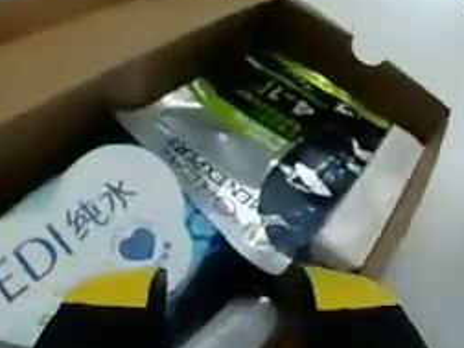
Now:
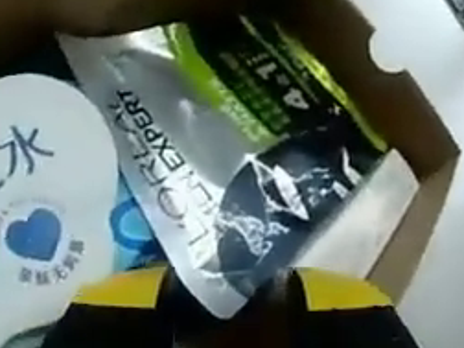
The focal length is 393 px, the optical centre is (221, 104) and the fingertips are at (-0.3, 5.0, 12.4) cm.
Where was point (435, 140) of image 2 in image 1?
[427, 108]
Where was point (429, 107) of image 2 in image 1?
[414, 84]
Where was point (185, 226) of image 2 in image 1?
[238, 219]
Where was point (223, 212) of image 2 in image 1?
[262, 204]
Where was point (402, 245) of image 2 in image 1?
[408, 201]
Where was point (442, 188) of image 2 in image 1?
[437, 145]
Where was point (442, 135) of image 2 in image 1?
[431, 102]
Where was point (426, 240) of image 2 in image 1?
[425, 189]
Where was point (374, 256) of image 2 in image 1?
[386, 216]
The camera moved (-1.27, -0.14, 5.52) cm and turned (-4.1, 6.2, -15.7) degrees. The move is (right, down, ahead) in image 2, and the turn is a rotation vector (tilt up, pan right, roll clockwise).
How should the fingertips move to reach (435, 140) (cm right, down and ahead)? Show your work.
Match in image 1: (427, 108)
Lens distortion: large, but it has little effect on this depth
With the camera's turn undone = (427, 108) rotated by (4.1, -6.2, 15.7) degrees = (371, 128)
Parallax in x = 371 − 435 = -64 px
Pixels from centre = 371 − 221 = 150 px
Depth = (focal length × move right − pixels from centre × move ahead) ÷ parallax = (393 × (-1.27) − 150 × 5.52) ÷ (-64) = (-499.11 − 828) ÷ (-64) = -1327.11 ÷ (-64) = 20.7 cm
Right of the camera ≈ 12.7 cm
Down from the camera ≈ 2.2 cm
Offset = (right, down, depth) − fingertips = (12.7, 2.2, 20.7) − (-0.3, 5.0, 12.4) = (13.0, -2.8, 8.3) cm
Between the fingers? no
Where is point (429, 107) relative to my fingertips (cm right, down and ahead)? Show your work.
Match in image 1: (414, 84)
Lens distortion: large, but it has little effect on this depth
With the camera's turn undone = (414, 84) rotated by (4.1, -6.2, 15.7) degrees = (366, 103)
Parallax in x = 366 − 429 = -63 px
Pixels from centre = 366 − 221 = 145 px
Depth = (focal length × move right − pixels from centre × move ahead) ÷ parallax = (393 × (-1.27) − 145 × 5.52) ÷ (-63) = (-499.11 − 800.4) ÷ (-63) = -1299.51 ÷ (-63) = 20.6 cm
Right of the camera ≈ 12.2 cm
Down from the camera ≈ 0.2 cm
Offset = (right, down, depth) − fingertips = (12.2, 0.2, 20.6) − (-0.3, 5.0, 12.4) = (12.5, -4.8, 8.2) cm
Between the fingers? no
